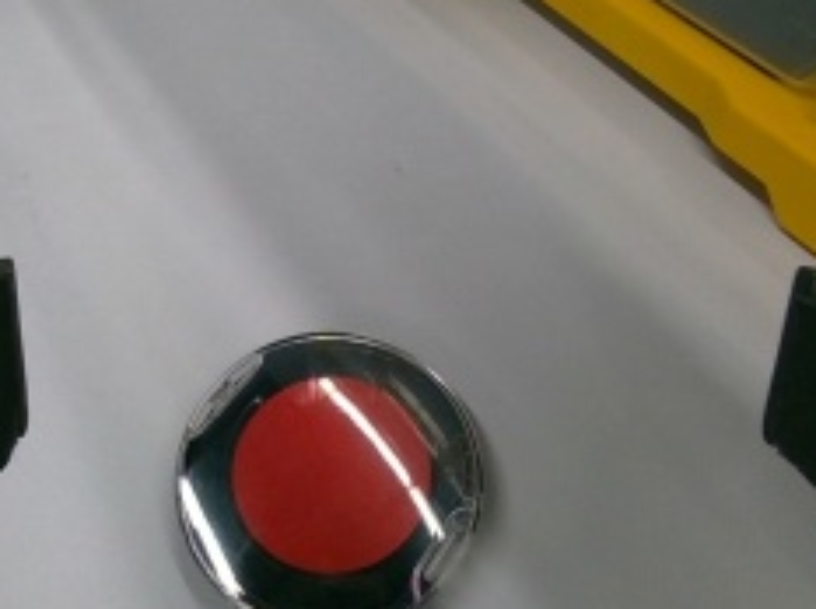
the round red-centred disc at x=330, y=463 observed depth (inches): 6.3
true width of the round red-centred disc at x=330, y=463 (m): 0.041
